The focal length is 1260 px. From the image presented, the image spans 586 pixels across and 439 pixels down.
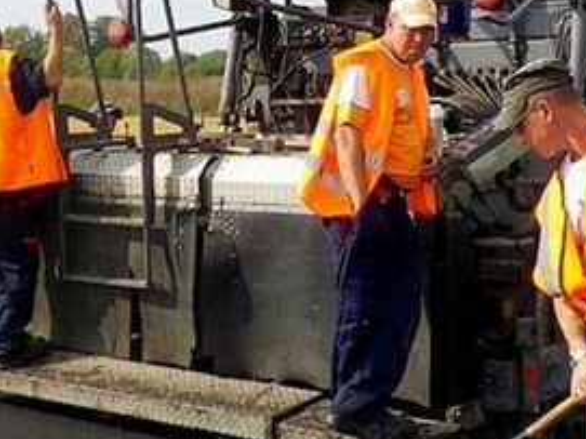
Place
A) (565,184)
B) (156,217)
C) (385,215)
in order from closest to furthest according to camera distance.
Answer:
(565,184) < (385,215) < (156,217)

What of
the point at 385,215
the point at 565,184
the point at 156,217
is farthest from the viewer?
the point at 156,217

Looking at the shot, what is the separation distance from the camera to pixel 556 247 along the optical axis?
3207mm

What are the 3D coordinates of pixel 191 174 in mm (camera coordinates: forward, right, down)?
(5520, -442, -198)

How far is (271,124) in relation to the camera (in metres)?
6.67

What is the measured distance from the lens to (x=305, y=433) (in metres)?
4.77

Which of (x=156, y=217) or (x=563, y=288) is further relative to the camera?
(x=156, y=217)

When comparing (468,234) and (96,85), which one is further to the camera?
(96,85)

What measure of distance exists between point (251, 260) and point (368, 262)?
2.89 feet

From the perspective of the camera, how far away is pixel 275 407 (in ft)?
16.4

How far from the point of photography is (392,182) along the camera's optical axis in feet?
15.3

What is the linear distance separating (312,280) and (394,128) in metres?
0.87

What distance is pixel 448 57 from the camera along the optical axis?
19.5 feet

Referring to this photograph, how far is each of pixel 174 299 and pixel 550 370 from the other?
67.9 inches

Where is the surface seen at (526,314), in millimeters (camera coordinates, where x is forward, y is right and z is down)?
(4847, 910, 371)

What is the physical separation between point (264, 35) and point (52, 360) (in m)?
2.04

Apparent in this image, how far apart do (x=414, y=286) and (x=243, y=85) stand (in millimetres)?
2511

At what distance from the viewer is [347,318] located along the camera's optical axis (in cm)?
467

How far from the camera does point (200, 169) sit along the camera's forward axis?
551cm

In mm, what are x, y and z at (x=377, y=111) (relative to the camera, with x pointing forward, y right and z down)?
(4564, 308, -393)

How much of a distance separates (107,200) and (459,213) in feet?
6.01

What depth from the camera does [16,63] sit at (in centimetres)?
583

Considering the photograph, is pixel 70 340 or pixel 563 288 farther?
pixel 70 340
